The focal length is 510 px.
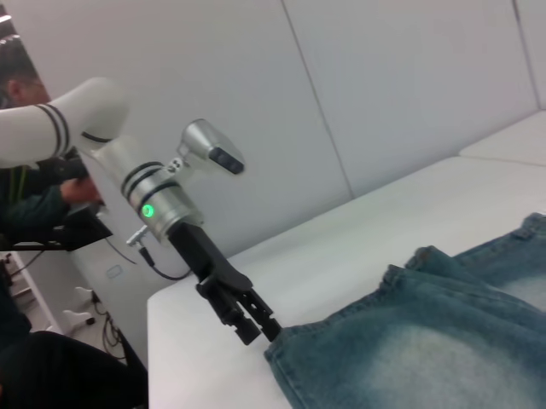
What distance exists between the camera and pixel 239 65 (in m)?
0.84

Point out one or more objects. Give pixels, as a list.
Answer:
- person (33, 204)

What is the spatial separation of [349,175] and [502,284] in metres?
0.47

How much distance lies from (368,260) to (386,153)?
33.9 cm

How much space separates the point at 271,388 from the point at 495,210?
363 millimetres

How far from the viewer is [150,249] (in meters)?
0.86

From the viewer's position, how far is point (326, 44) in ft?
2.85

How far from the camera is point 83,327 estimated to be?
3084 millimetres

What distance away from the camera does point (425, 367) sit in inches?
16.29

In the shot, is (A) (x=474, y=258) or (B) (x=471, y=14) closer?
(A) (x=474, y=258)

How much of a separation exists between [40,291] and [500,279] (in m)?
3.06

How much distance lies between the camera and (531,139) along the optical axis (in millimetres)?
848

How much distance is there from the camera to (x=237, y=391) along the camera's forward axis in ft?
1.59

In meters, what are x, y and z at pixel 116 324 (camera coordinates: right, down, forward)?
(-0.529, 0.388, 1.699)

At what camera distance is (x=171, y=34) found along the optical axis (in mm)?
810

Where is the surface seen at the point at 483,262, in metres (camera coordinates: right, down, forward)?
(0.208, 0.058, 0.528)

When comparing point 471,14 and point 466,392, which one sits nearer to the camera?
point 466,392

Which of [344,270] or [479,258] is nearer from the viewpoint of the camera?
[479,258]
